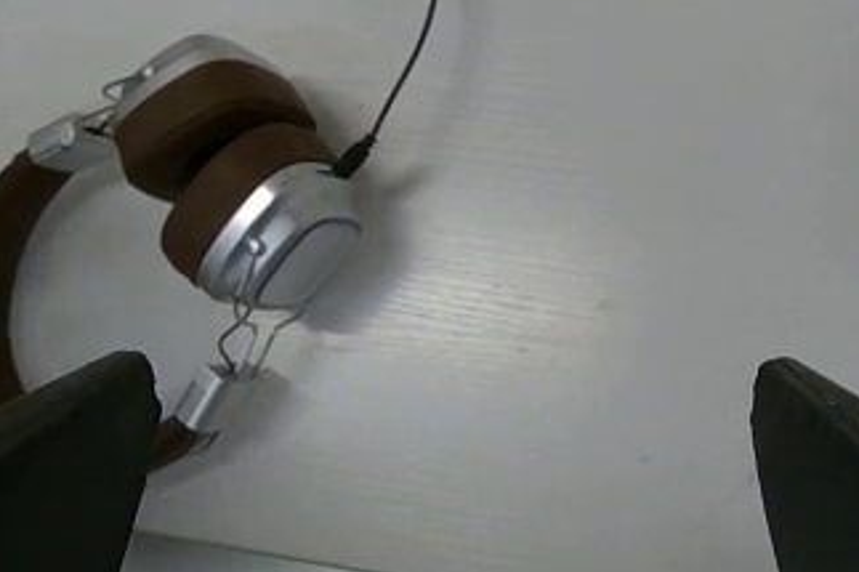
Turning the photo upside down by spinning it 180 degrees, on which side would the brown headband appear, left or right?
right

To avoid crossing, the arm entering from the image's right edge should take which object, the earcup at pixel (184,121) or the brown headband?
the earcup

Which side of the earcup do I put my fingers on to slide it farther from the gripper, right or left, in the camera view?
right

